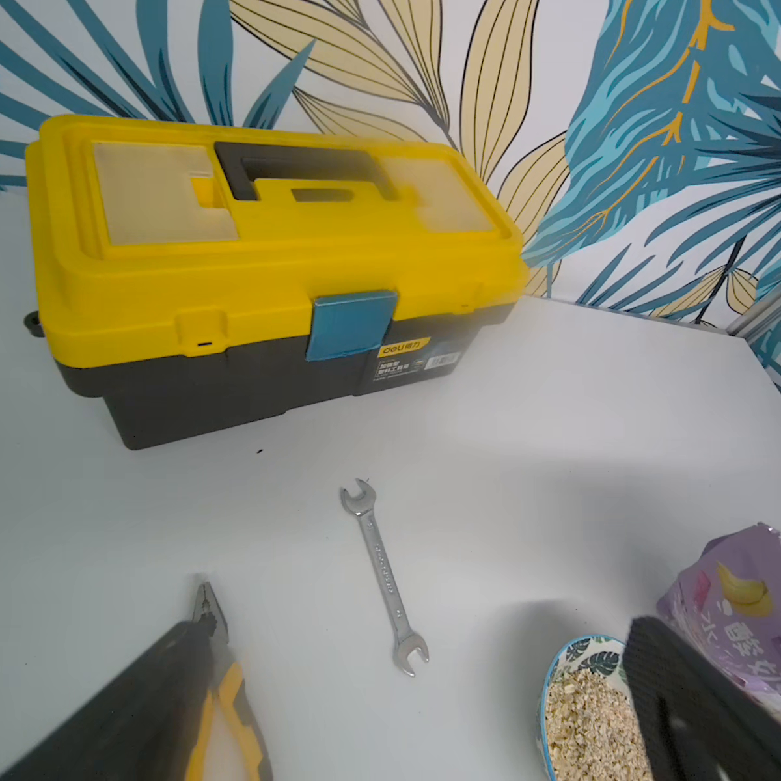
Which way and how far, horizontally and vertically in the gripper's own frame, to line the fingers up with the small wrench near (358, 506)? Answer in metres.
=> Left by 0.051 meters; down by 0.174 meters.
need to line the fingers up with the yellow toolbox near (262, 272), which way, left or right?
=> Left.
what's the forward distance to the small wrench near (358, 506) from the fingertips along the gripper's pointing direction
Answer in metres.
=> About 0.238 meters.
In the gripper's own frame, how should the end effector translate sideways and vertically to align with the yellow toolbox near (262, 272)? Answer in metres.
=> Left by 0.094 meters; up by 0.026 meters.
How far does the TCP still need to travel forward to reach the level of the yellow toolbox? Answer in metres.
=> About 0.206 meters.
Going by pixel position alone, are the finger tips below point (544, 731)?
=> No.
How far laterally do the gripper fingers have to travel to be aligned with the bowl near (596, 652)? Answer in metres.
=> Right by 0.141 meters.
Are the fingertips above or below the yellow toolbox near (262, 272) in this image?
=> Below.
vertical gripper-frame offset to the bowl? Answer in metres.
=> Down by 0.239 meters.
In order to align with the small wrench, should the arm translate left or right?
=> Left.
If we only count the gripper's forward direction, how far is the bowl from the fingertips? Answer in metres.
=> About 0.155 meters.
